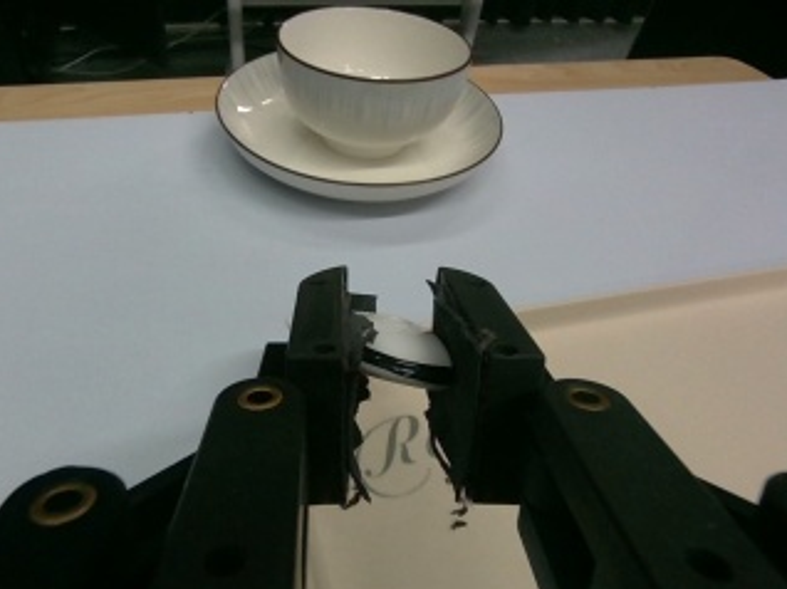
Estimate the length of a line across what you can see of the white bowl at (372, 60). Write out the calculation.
Actual size ≈ 10.3 cm
Edges: (283, 82), (466, 82)
Apparent size = 466 − 283 = 183 px
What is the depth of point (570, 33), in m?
2.217
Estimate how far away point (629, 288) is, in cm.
29.0
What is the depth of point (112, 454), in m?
0.203
